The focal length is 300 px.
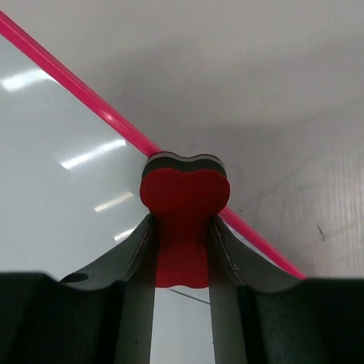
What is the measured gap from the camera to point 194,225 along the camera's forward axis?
0.142m

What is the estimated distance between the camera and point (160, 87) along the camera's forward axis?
27.1 cm

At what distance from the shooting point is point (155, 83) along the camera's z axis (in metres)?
0.273

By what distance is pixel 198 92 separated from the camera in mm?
258

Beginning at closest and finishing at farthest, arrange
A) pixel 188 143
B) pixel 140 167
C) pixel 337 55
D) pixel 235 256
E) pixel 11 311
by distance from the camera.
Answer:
pixel 11 311
pixel 235 256
pixel 140 167
pixel 337 55
pixel 188 143

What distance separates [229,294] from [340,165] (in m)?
0.184

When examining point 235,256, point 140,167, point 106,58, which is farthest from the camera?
point 106,58

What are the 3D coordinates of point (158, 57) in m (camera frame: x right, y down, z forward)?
(-0.021, -0.112, 0.270)

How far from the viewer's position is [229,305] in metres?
0.075

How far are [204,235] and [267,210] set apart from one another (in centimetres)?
11.4

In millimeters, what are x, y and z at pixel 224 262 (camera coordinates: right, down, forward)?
(13, 24, 87)

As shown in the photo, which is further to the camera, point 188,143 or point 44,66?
point 188,143

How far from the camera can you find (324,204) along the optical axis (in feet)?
0.739

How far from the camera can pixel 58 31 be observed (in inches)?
12.18

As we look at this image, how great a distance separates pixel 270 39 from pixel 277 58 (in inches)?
0.67

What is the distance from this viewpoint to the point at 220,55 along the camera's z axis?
9.74 inches

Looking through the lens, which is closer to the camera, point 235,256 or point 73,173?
point 235,256

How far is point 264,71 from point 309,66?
0.110 feet

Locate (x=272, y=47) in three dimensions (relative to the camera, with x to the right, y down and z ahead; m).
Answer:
(0.071, -0.105, 0.231)

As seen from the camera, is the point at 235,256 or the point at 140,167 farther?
the point at 140,167

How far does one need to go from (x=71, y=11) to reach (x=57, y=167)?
229 millimetres

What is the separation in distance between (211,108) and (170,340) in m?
0.189

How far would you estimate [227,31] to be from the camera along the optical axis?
0.800ft
